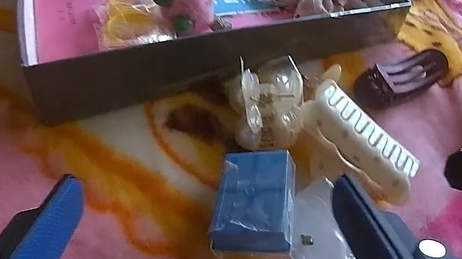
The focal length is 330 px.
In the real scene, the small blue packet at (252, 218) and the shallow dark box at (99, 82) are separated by 4 inches, point to point.
